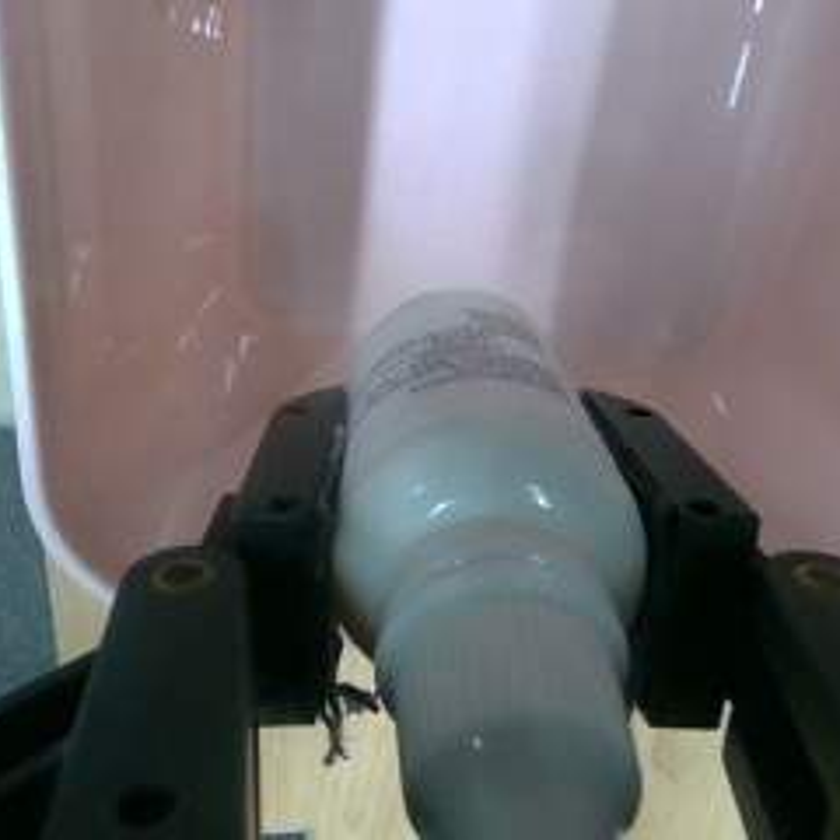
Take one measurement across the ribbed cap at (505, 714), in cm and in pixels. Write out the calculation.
Actual size ≈ 1.9 cm
Edges: (393, 714), (624, 714)
Size in pixels = 624 − 393 = 231 px
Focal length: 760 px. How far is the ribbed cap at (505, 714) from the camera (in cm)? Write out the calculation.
Distance = focal length × actual size / size in pixels = 760 × 1.9 / 231 = 6.3 cm
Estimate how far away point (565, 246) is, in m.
0.217
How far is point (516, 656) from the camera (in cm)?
6.1
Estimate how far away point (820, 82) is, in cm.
19.3
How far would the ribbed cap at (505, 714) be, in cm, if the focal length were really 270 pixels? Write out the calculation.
Distance = focal length × actual size / size in pixels = 270 × 1.9 / 231 = 2.2 cm
